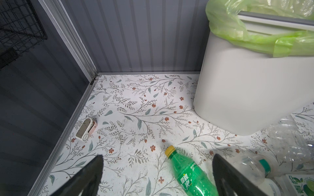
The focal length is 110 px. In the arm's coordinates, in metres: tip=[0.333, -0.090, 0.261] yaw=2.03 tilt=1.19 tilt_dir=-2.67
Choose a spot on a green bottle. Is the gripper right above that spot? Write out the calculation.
Green bottle: at (186, 176)
Spot straight below the gripper: (159, 188)
Error right in the image ≈ 0.060 m
Error up in the image ≈ 0.015 m
Image right, in the arm's axes = (cos(yaw), sin(yaw)) = (cos(2.03), sin(2.03)) = (-0.443, 0.896)
Image up, in the arm's axes = (-sin(yaw), cos(yaw)) = (-0.896, -0.443)
Move = error right × image right + error up × image up = 0.060 × (-0.443, 0.896) + 0.015 × (-0.896, -0.443) = (-0.040, 0.047) m
New position = tip + move = (0.333, -0.090) + (-0.040, 0.047) = (0.293, -0.043) m
Distance to move = √((-0.040)² + 0.047²) = 0.062 m
Lined up (within 0.02 m)? 0.062 ≥ 0.02, so no
